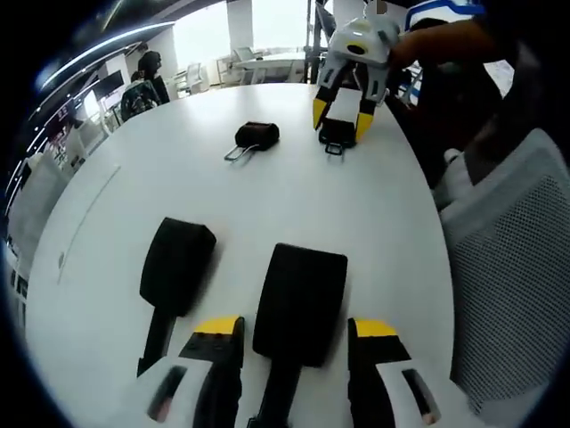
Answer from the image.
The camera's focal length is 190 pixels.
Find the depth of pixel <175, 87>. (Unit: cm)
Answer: 239.7
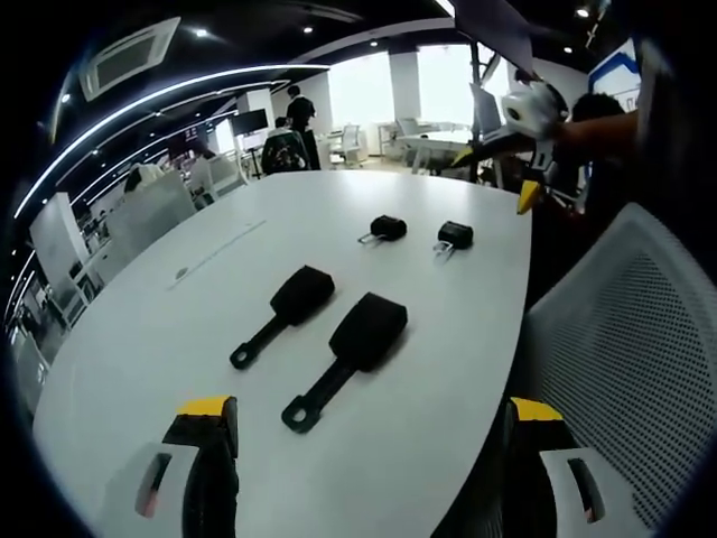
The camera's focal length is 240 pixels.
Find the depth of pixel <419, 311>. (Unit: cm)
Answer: 26.3
